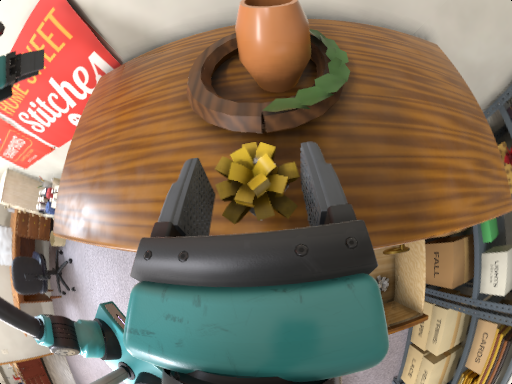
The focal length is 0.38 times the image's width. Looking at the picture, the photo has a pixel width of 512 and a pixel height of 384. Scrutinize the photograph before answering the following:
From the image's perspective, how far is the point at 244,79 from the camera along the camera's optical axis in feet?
0.74

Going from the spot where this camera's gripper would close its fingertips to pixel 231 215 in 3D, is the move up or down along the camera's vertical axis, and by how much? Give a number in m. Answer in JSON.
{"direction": "down", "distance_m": 0.030}

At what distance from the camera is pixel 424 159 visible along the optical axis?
16.3cm

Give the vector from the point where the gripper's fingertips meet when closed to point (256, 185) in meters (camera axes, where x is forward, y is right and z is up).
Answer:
(-0.020, 0.002, -0.011)

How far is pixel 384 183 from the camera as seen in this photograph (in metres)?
0.17

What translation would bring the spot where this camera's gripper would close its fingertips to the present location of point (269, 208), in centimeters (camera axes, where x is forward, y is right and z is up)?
(-1.3, 1.0, -2.4)

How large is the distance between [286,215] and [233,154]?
0.05 metres

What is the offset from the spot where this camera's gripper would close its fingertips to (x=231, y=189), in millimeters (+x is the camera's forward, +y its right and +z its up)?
(-8, -14, -13)

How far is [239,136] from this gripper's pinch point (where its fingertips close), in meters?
0.09

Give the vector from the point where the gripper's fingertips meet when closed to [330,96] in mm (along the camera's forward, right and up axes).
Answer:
(40, 78, 83)

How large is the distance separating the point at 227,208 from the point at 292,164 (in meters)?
0.05

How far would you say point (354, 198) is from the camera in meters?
0.17

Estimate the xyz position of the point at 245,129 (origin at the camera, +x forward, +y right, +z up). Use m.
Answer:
(0.181, -0.010, 0.061)

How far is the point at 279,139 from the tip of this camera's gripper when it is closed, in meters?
0.08

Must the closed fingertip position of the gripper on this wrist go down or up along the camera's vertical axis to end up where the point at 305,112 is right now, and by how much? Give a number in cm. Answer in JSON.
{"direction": "up", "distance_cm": 6.2}

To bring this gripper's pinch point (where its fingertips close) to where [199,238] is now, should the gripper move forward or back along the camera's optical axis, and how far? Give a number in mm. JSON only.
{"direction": "back", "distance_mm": 60}

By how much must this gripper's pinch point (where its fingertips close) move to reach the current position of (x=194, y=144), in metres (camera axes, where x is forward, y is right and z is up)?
(0.078, -0.068, 0.040)

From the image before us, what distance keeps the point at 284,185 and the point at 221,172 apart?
0.164ft

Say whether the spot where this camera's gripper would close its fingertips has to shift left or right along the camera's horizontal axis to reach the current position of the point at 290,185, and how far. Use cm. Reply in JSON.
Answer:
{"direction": "right", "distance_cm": 3.5}

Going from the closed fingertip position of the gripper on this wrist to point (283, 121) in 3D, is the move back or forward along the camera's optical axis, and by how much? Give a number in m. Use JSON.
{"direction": "forward", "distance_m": 0.041}
